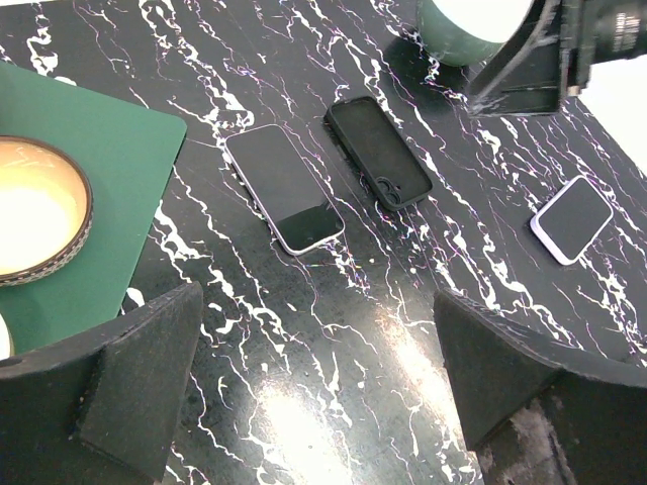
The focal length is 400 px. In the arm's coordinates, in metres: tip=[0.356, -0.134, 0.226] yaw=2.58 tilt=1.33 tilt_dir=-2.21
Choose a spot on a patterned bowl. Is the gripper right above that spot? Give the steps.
Patterned bowl: pixel (45, 192)
Going straight down, the gripper lands at: (244, 374)
Error right in the image ≈ -0.173 m
Error up in the image ≈ 0.124 m
Image right, in the arm's axes = (cos(yaw), sin(yaw)) = (cos(2.58), sin(2.58)) = (-0.846, 0.533)
Image up, in the arm's axes = (-sin(yaw), cos(yaw)) = (-0.533, -0.846)
Move = error right × image right + error up × image up = -0.173 × (-0.846, 0.533) + 0.124 × (-0.533, -0.846) = (0.080, -0.197) m
New position = tip + move = (0.356, -0.134) + (0.080, -0.197) = (0.436, -0.331) m
Length of the move = √(0.080² + (-0.197)²) = 0.213 m
Lined up (within 0.02 m)? 0.213 ≥ 0.02, so no
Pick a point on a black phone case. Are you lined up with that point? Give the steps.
Black phone case: pixel (371, 140)
Going straight down, the gripper lands at: (244, 374)
Error right in the image ≈ 0.124 m
Error up in the image ≈ 0.279 m
Image right, in the arm's axes = (cos(yaw), sin(yaw)) = (cos(2.58), sin(2.58)) = (-0.846, 0.533)
Image up, in the arm's axes = (-sin(yaw), cos(yaw)) = (-0.533, -0.846)
Move = error right × image right + error up × image up = 0.124 × (-0.846, 0.533) + 0.279 × (-0.533, -0.846) = (-0.254, -0.170) m
New position = tip + move = (0.356, -0.134) + (-0.254, -0.170) = (0.102, -0.304) m
Length of the move = √((-0.254)² + (-0.170)²) = 0.306 m
Lined up (within 0.02 m)? 0.306 ≥ 0.02, so no
